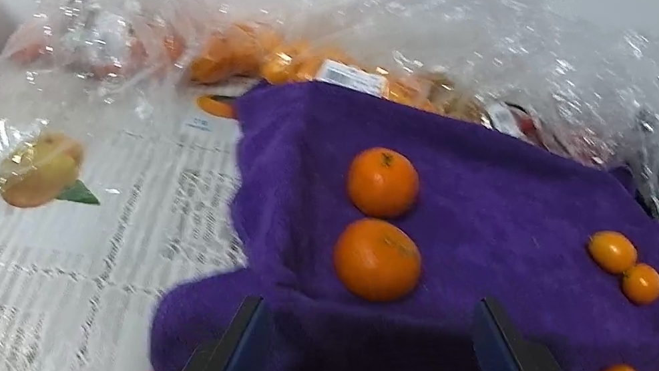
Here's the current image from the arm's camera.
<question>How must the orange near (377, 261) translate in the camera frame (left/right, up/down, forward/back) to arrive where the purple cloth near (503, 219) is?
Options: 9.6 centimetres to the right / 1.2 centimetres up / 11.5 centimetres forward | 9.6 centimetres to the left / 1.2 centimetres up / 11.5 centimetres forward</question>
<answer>9.6 centimetres to the right / 1.2 centimetres up / 11.5 centimetres forward</answer>
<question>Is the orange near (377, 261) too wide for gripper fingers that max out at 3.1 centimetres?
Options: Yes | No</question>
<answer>Yes</answer>
